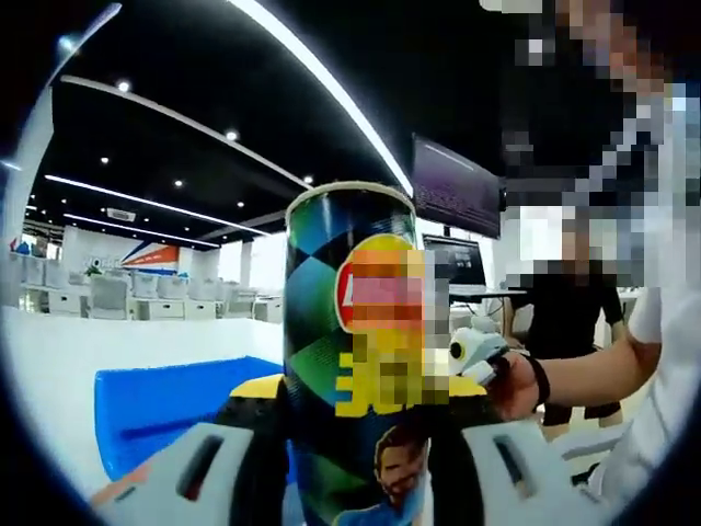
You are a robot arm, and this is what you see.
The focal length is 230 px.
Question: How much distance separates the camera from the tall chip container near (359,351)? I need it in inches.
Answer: 3.0 inches

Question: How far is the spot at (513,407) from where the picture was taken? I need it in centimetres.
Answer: 19.0 centimetres

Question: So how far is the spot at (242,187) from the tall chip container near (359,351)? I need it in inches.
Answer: 183.6 inches

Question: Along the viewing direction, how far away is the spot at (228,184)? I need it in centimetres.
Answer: 366.8 centimetres

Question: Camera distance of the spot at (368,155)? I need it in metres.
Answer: 3.123 metres

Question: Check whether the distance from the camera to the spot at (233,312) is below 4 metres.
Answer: yes

